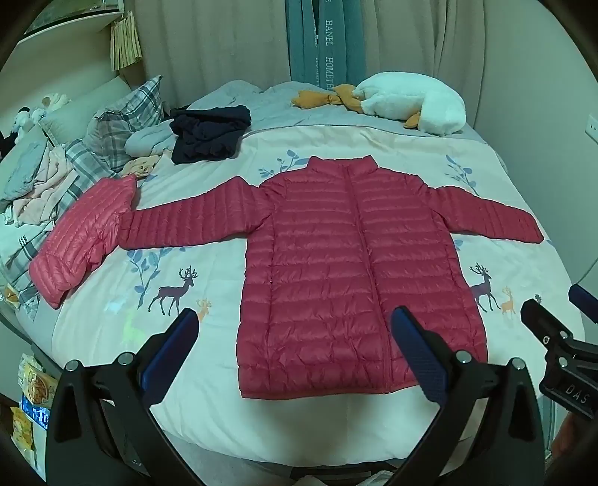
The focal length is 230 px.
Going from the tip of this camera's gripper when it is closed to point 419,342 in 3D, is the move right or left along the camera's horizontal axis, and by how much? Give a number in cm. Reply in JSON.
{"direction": "right", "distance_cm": 5.0}

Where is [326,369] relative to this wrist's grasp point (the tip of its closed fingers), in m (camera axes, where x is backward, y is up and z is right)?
(-0.139, -0.131, 0.039)

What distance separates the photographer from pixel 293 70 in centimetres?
112.5

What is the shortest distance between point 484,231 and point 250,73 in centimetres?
148.9

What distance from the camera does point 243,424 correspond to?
0.795ft

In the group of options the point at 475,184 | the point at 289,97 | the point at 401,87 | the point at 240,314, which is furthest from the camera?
the point at 289,97

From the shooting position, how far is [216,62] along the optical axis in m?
1.07

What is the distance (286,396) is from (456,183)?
2.369 ft

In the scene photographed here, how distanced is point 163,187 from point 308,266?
0.58 meters

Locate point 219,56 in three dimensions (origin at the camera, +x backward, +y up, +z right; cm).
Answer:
(-104.3, 118.8, -48.9)

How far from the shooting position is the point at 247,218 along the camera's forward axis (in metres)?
0.47

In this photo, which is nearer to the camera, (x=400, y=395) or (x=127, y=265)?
(x=400, y=395)

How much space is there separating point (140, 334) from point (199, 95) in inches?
60.49

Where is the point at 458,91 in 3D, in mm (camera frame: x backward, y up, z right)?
(-977, 1002, 1060)

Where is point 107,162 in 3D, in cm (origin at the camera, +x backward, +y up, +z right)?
(-72.5, 36.7, -85.3)

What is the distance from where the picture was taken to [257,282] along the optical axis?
0.39 meters

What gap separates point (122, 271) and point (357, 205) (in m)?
0.59

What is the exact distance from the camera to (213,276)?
424 mm

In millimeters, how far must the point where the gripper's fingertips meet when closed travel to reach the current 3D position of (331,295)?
230

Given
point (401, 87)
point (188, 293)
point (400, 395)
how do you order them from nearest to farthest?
point (400, 395)
point (188, 293)
point (401, 87)

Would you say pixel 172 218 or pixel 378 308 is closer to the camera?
pixel 378 308

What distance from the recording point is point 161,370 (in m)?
0.07

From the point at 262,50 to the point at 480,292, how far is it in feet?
5.09

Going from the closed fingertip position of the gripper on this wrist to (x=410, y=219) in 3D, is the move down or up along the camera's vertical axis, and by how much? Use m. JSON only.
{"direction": "up", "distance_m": 0.087}

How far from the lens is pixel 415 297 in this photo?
1.086 ft

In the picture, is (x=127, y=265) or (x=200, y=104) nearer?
(x=127, y=265)

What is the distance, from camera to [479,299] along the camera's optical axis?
33.3 cm
